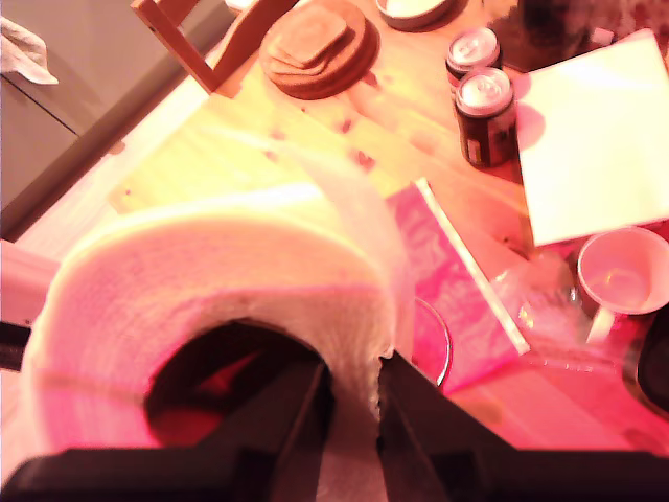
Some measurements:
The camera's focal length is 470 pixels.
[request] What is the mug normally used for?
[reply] It is normally used for drinking hot drinks such as coffee or tea.
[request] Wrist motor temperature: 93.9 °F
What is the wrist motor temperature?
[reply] 93.9 °F
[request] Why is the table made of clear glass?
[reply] The table isn't clear glass; it looks like wood with visible knots.
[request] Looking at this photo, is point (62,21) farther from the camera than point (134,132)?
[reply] Nope.
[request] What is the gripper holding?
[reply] It is holding the edge of a large roll that looks like paper towel.
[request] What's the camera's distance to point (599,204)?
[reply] 46.7 cm.
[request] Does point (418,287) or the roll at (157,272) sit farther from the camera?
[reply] Point (418,287).
